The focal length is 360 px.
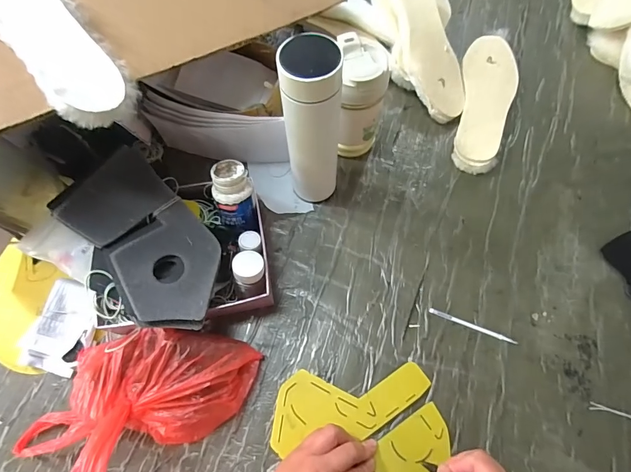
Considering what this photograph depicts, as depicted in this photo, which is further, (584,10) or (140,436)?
(584,10)

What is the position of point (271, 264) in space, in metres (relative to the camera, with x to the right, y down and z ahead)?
(-0.062, 0.039, 0.500)

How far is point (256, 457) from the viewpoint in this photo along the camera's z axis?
0.403 m

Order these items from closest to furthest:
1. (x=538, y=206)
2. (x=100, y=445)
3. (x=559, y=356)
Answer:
(x=100, y=445) → (x=559, y=356) → (x=538, y=206)

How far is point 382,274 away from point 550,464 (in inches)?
10.83

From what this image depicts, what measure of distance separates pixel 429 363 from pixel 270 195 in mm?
316

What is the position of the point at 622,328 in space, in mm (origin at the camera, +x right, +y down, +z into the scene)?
(382, 115, 445)

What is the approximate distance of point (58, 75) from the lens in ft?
1.048

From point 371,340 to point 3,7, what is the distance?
520 millimetres

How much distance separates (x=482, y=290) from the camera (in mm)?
474

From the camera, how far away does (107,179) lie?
0.407 meters

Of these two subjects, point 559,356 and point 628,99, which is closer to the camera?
point 559,356

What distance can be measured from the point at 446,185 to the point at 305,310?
0.280 meters

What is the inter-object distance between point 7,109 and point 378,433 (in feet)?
1.602

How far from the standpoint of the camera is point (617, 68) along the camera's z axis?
58.3 cm

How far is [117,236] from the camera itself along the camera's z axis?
1.333ft

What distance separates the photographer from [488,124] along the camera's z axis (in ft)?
1.790

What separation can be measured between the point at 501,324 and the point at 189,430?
0.394 m

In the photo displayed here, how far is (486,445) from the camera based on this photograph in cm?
40.3

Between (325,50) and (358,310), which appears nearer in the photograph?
(325,50)

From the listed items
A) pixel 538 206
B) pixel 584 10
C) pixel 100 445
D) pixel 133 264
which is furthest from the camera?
pixel 584 10

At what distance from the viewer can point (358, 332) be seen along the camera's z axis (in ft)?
1.502

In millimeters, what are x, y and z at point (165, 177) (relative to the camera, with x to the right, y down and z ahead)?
(-194, -75, 463)
